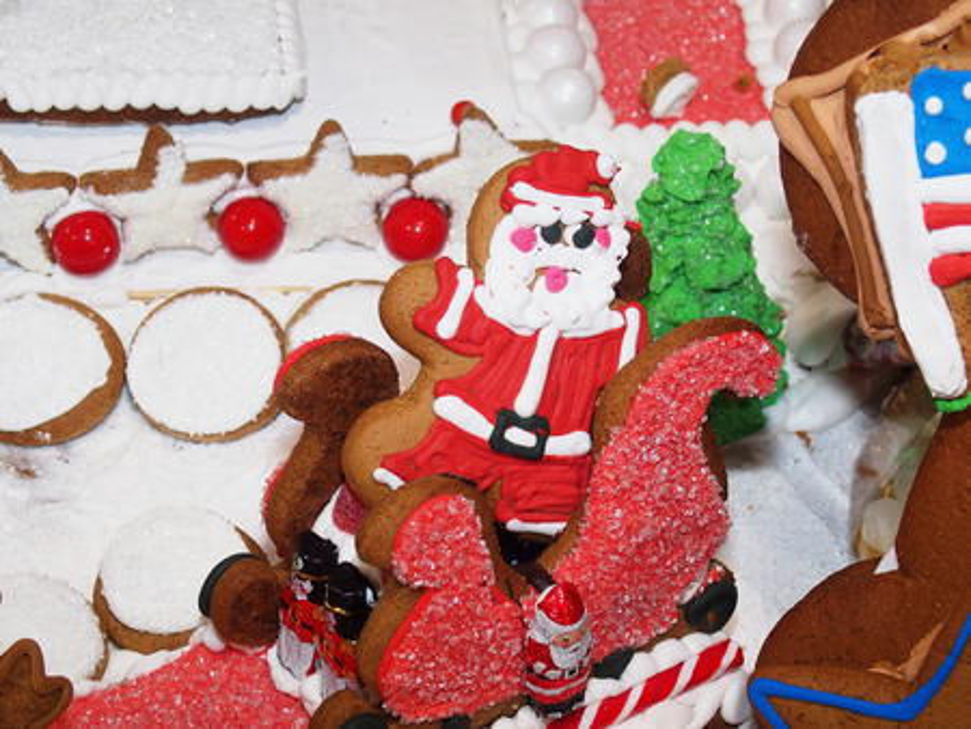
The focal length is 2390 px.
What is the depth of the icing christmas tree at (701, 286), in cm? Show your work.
Edges: (664, 140), (758, 432)
Actual span ~ 10.2 cm
Span in the image = sqrt((758 - 664)**2 + (432 - 140)**2) = 307 px
Depth = focal length * actual span / span in the image = 2390 * 10.2 / 307 = 79.4 cm
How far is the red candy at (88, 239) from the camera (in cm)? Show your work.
Edges: (47, 243), (120, 243)
Actual span ~ 2.6 cm
Span in the image = 120 - 47 = 73 px
Depth = focal length * actual span / span in the image = 2390 * 2.6 / 73 = 85.1 cm
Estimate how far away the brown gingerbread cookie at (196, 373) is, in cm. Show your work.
Edges: (126, 355), (285, 355)
Actual span ~ 5.6 cm
Span in the image = 285 - 126 = 159 px
Depth = focal length * actual span / span in the image = 2390 * 5.6 / 159 = 84.2 cm
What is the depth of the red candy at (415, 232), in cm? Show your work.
Edges: (380, 228), (449, 228)
Actual span ~ 2.5 cm
Span in the image = 449 - 380 = 69 px
Depth = focal length * actual span / span in the image = 2390 * 2.5 / 69 = 86.6 cm
